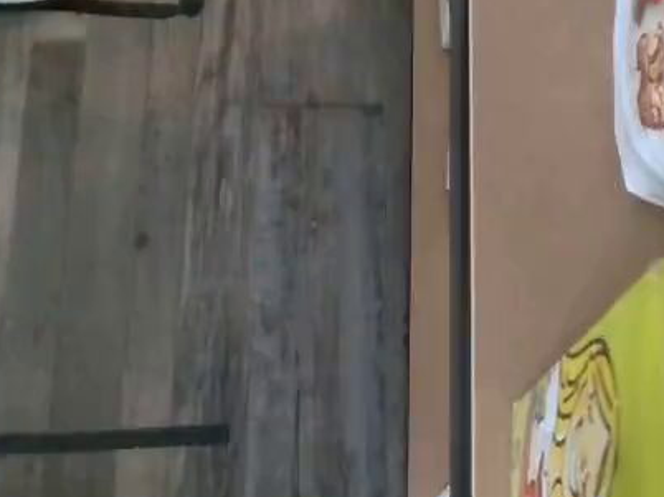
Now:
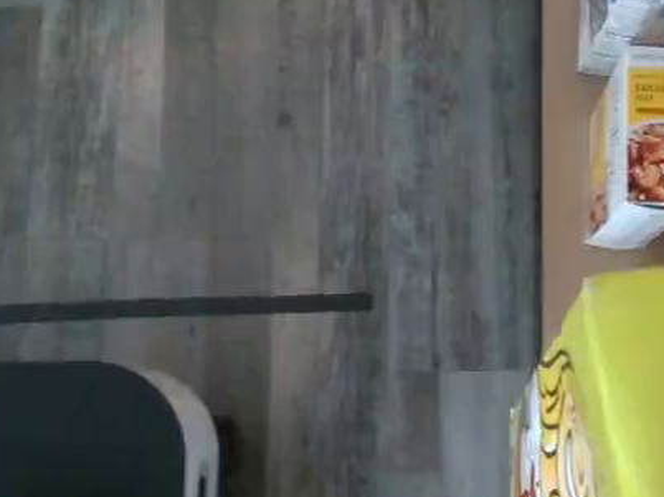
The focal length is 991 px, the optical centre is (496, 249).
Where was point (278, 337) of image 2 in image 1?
[123, 475]
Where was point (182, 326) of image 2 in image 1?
[18, 464]
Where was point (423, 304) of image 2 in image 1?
[285, 435]
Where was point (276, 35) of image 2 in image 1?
[138, 155]
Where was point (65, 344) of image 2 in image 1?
out of view
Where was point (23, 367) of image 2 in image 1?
out of view
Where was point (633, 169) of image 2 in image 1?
hidden
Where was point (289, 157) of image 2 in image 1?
[146, 280]
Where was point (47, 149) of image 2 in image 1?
out of view
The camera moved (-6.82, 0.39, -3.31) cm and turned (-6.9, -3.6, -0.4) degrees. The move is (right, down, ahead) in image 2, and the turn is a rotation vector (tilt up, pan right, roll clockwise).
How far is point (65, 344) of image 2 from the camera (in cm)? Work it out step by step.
In image 1: out of view, so can't triangulate
Depth ≈ 100.5 cm
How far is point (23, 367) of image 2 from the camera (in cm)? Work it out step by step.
In image 1: out of view, so can't triangulate
Depth ≈ 67.3 cm
